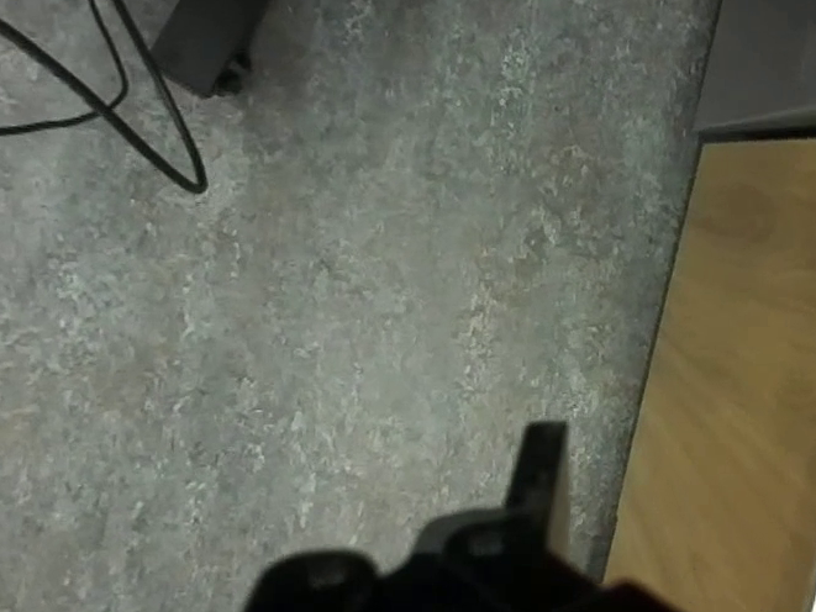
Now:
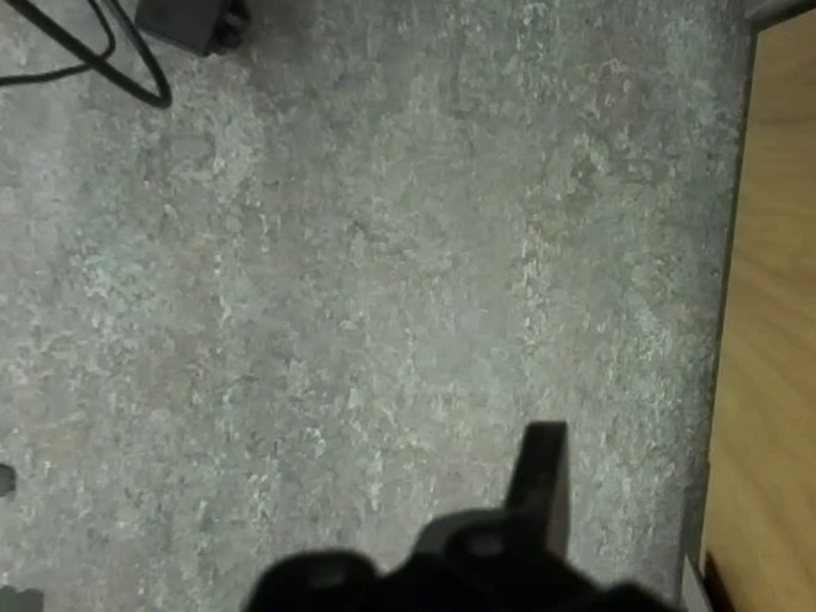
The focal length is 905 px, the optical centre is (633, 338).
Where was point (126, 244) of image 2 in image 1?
[104, 255]
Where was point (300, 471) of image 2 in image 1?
[237, 484]
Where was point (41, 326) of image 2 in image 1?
[10, 320]
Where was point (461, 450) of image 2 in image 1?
[390, 480]
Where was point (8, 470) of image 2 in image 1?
out of view
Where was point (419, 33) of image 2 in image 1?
[403, 100]
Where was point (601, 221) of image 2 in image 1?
[547, 287]
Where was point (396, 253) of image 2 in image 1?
[356, 293]
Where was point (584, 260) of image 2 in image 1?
[527, 320]
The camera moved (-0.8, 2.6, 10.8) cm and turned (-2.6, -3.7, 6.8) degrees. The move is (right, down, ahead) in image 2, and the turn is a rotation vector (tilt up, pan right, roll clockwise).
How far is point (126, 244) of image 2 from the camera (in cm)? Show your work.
In image 1: (104, 255)
Lens distortion: small
Without the rotation = (104, 255) rotated by (2.6, 3.7, -6.8) degrees = (170, 275)
Parallax in x = 170 - 126 = 44 px
Pixels from centre = 170 - 633 = -463 px
Depth = (focal length · move right - pixels from centre · move ahead) / parallax = (905 · (-0.8) - (-463) · 10.8) / 44 = (-724 - (-5000.4)) / 44 = 4276.4 / 44 = 97.2 cm
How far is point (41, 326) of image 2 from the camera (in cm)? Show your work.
In image 1: (10, 320)
Lens distortion: small
Without the rotation = (10, 320) rotated by (2.6, 3.7, -6.8) degrees = (92, 348)
Parallax in x = 92 - 41 = 51 px
Pixels from centre = 92 - 633 = -541 px
Depth = (focal length · move right - pixels from centre · move ahead) / parallax = (905 · (-0.8) - (-541) · 10.8) / 51 = (-724 - (-5842.8)) / 51 = 5118.8 / 51 = 100.4 cm
